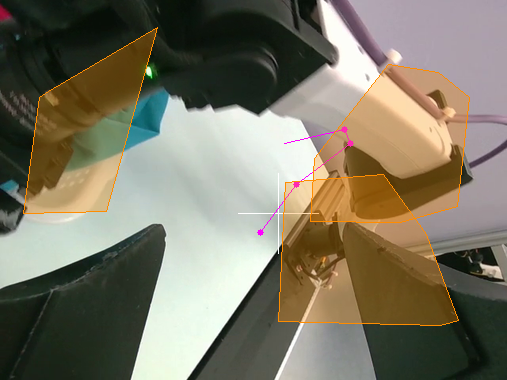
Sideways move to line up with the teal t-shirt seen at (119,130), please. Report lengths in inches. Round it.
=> 4 inches to the left
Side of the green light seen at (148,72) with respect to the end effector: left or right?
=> left
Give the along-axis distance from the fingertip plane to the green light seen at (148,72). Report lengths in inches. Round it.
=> approx. 3 inches
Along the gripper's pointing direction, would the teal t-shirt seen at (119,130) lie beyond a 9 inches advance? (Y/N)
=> N
